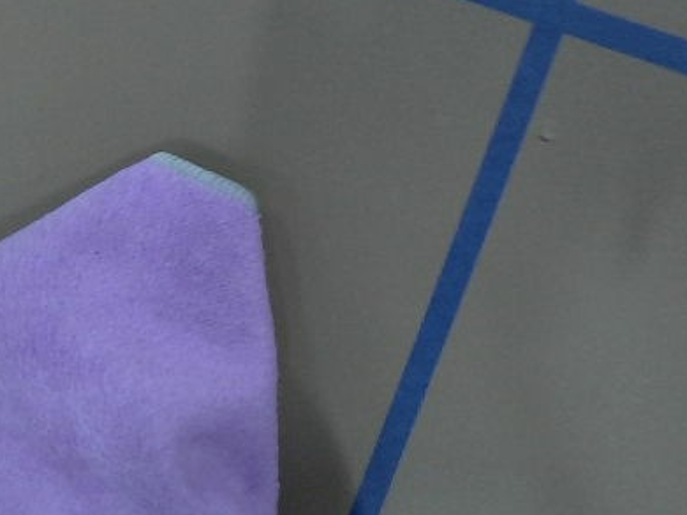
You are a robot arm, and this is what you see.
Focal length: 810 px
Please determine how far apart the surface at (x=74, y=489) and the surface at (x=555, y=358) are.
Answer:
16.9 cm
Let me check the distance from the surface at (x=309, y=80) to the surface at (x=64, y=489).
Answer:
16.2 cm
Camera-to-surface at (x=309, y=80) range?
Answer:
27.2 cm
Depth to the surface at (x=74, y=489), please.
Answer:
28.3 cm
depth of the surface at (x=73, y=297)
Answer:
27.5 cm
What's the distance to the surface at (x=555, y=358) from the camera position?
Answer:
26.9 cm
